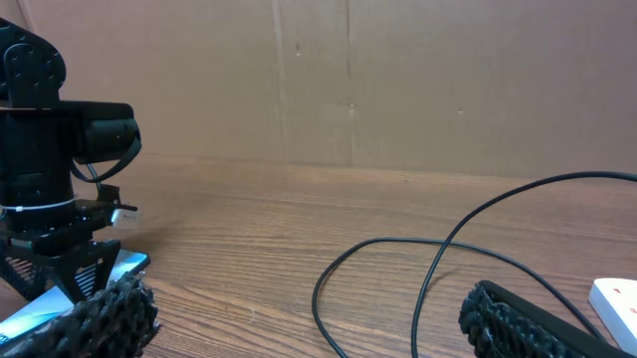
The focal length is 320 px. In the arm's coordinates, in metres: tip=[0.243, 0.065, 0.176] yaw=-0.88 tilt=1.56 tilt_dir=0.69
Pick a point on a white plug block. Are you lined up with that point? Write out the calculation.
White plug block: pixel (613, 291)
Going straight down, the gripper lands: below the picture
Gap right in the picture: about 0.255 m
Gap up in the picture: about 0.147 m
Picture right, in the arm's axes = (cos(yaw), sin(yaw)) = (cos(-0.88), sin(-0.88)) = (0.637, -0.771)
Picture up, in the arm's axes = (-sin(yaw), cos(yaw)) = (0.771, 0.637)
Move = gap right * picture right + gap up * picture up = 0.255 * (0.637, -0.771) + 0.147 * (0.771, 0.637) = (0.276, -0.103) m
New position = tip + move = (0.243, 0.065) + (0.276, -0.103) = (0.519, -0.038) m
Distance to move = sqrt(0.276^2 + (-0.103)^2) = 0.295 m
Lined up (within 0.02 m)? 0.295 >= 0.02, so no
